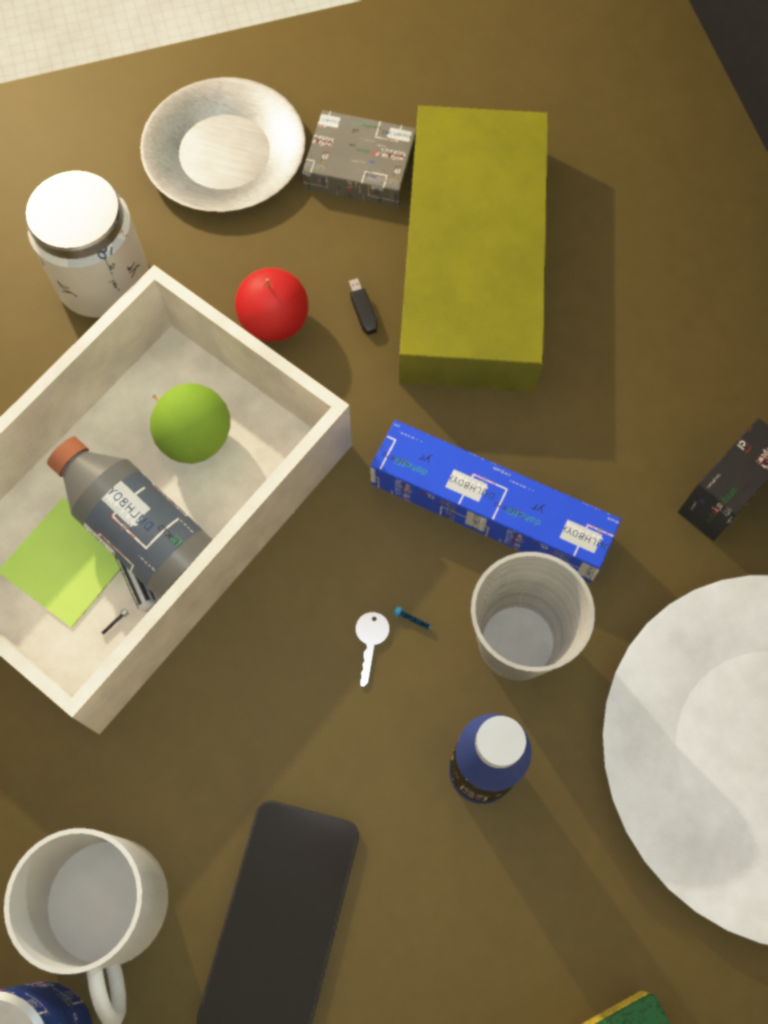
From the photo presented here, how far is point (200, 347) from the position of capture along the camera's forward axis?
91.4 cm

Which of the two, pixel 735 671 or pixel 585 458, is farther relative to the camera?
pixel 585 458

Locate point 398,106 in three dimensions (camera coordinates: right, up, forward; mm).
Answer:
(14, 379, 1007)

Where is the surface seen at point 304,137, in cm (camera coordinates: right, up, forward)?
(-7.2, 33.9, 97.5)

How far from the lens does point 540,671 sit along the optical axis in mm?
729

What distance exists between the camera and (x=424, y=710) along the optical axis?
80.9 centimetres

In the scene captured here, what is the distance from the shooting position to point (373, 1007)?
2.421ft

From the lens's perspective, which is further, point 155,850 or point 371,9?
point 371,9

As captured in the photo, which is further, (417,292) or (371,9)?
(371,9)

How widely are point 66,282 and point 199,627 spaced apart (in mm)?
302

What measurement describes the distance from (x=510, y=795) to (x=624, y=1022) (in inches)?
6.48

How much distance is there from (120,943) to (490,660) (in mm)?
307

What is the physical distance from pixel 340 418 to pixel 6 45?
67.01 inches

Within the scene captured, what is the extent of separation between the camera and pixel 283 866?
762mm

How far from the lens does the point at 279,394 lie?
874 millimetres

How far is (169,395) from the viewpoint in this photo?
833 mm

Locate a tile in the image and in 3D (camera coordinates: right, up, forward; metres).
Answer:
[61,565], at (-0.253, -0.042, 0.844)

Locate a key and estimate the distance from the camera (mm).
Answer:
(371,638), 825 mm

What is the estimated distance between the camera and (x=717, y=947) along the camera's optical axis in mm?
751
